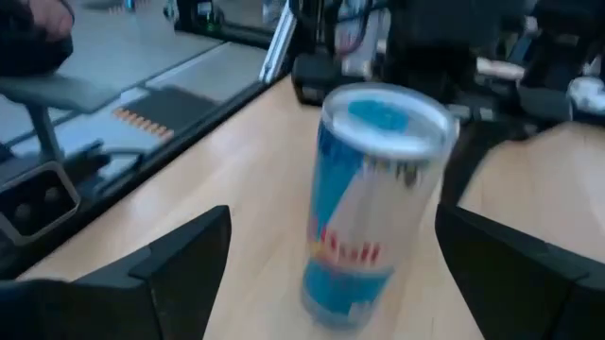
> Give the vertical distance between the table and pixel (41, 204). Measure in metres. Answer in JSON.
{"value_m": 0.032}
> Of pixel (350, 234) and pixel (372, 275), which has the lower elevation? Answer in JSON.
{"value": "pixel (372, 275)"}
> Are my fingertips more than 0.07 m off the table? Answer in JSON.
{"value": true}
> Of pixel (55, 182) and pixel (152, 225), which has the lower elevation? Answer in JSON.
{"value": "pixel (152, 225)"}
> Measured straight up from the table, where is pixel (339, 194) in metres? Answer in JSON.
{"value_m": 0.105}
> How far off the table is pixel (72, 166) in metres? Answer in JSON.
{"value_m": 0.040}
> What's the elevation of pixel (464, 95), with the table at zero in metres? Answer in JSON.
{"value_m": 0.103}
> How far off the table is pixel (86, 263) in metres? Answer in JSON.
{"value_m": 0.000}
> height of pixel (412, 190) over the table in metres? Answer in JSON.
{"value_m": 0.113}
